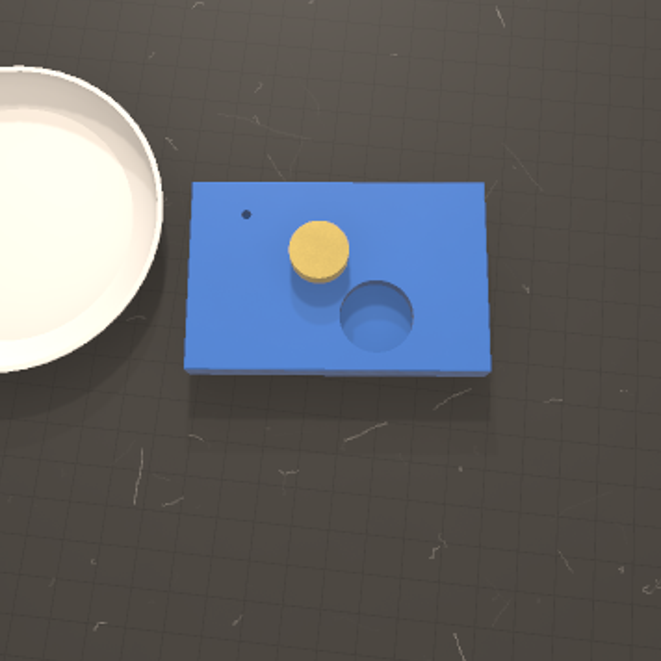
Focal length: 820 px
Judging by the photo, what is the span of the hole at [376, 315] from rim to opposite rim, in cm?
3 cm.

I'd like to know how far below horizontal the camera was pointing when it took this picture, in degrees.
79°.

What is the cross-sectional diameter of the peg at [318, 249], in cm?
3 cm.

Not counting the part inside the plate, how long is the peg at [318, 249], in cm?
1 cm.

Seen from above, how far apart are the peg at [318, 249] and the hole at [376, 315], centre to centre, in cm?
4 cm.

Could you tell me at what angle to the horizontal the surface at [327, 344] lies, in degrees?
0°.

